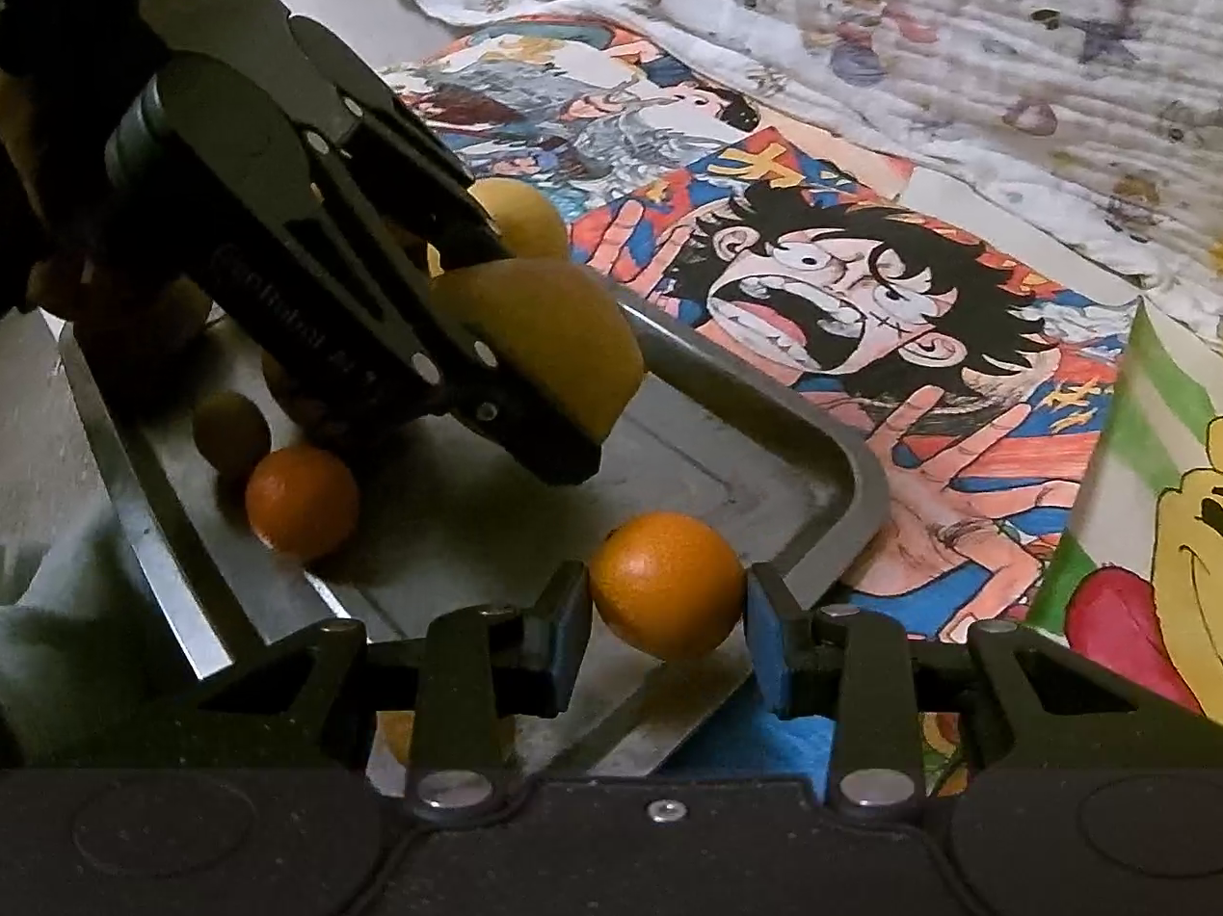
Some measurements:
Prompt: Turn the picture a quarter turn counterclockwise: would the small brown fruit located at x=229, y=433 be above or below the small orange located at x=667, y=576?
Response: below

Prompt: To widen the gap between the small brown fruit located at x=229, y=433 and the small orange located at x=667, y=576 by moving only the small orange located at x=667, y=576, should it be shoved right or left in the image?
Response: right

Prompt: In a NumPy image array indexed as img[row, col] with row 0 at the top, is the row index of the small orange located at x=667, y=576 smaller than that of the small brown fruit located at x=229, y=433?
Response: no

